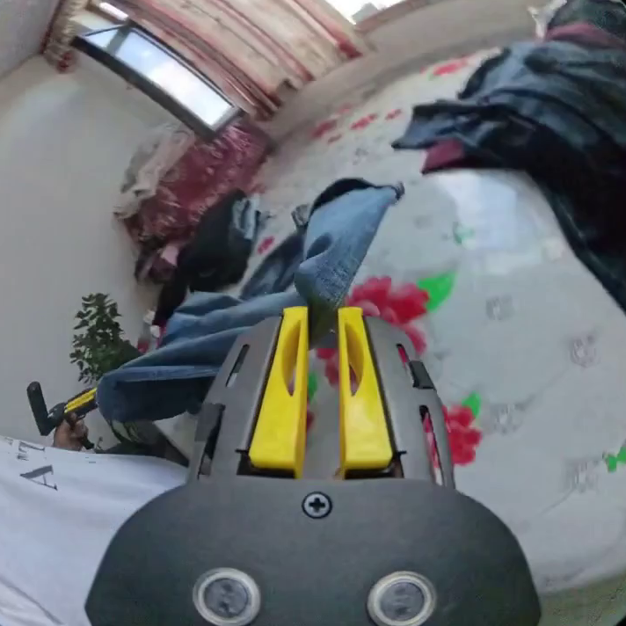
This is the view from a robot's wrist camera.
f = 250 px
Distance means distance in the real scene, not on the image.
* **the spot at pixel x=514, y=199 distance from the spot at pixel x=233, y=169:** 146.3 centimetres
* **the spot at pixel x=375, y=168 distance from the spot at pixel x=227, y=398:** 67.7 centimetres
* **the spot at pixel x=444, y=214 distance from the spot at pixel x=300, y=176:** 69.7 centimetres
